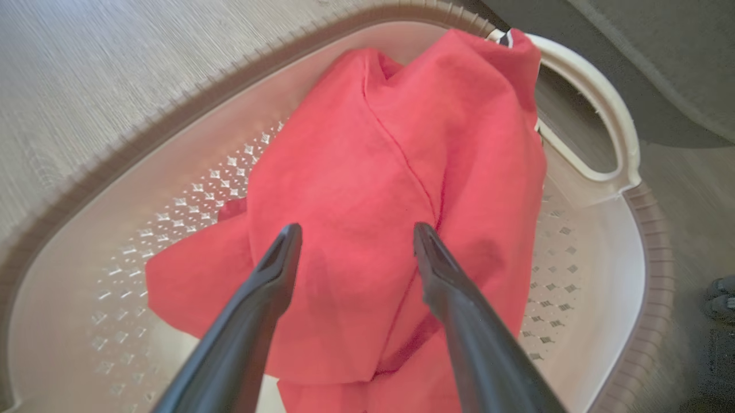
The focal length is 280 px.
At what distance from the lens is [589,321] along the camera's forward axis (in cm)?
15.4

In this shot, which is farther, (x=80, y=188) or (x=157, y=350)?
(x=157, y=350)

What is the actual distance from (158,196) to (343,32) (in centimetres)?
13.2

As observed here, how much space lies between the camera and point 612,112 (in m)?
0.130

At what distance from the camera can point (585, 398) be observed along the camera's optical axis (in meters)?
0.128

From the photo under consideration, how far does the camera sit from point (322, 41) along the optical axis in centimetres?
14.9

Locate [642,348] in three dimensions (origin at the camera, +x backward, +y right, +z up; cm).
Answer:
(-12.5, 13.2, -7.2)

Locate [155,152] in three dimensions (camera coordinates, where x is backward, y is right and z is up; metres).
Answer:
(-0.129, -0.098, 0.021)

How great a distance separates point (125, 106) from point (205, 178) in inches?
8.91

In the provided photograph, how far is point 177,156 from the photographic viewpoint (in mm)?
140

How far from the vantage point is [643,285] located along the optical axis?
0.461 feet

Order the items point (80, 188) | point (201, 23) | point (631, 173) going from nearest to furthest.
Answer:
point (80, 188)
point (631, 173)
point (201, 23)

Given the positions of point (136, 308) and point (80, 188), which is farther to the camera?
point (136, 308)

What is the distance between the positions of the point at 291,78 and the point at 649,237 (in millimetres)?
212

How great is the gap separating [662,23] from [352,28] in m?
0.238

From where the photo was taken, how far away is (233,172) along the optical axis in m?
0.173

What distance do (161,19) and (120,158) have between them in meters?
0.314

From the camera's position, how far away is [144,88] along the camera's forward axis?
30.0cm

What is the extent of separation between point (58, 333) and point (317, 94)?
169 mm

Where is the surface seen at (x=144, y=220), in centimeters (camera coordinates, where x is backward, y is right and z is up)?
(-14.8, -11.8, -1.2)

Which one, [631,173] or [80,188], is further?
[631,173]

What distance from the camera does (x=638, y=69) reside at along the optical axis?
0.226 meters

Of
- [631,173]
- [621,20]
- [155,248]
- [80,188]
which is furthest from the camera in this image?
[621,20]
